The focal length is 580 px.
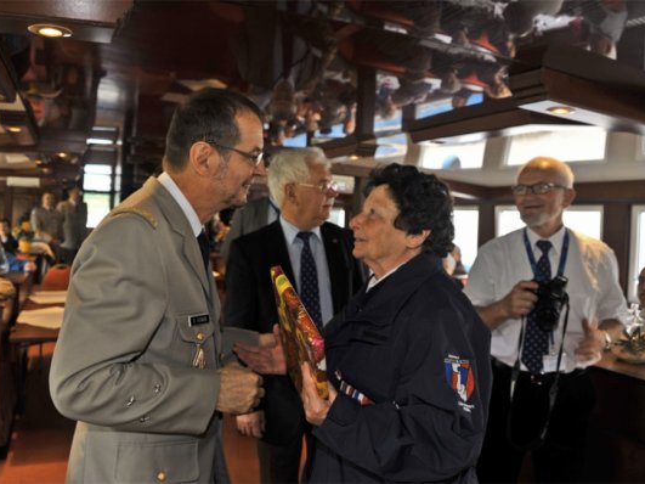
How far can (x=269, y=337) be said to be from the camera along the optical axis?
2055mm

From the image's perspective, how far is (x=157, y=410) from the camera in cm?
134

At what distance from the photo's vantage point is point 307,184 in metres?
2.85

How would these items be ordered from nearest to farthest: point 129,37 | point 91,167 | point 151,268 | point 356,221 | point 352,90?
point 151,268, point 356,221, point 129,37, point 352,90, point 91,167

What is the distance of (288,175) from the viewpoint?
2.87 meters

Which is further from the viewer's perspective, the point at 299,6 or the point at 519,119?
the point at 519,119

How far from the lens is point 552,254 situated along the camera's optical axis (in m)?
3.04

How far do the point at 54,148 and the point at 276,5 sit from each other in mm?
3610

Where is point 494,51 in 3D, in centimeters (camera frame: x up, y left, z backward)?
(102, -93, -312)

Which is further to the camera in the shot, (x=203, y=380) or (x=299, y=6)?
(x=299, y=6)

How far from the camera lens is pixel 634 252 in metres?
4.15

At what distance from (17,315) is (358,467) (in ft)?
13.9

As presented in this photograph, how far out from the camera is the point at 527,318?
2947 millimetres

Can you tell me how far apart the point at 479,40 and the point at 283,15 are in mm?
1047

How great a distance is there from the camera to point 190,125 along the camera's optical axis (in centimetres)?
160

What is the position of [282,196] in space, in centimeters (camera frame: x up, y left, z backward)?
(23, 20, -291)

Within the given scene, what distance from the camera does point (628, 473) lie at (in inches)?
133

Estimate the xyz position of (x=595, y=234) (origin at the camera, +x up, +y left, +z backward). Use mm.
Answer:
(58, -2030, -4330)

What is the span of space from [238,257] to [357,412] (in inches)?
54.3

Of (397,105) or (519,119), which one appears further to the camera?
(397,105)

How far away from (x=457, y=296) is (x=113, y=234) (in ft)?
3.10

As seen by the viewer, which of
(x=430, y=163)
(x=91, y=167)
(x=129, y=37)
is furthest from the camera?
(x=430, y=163)

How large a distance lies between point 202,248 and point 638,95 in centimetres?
254
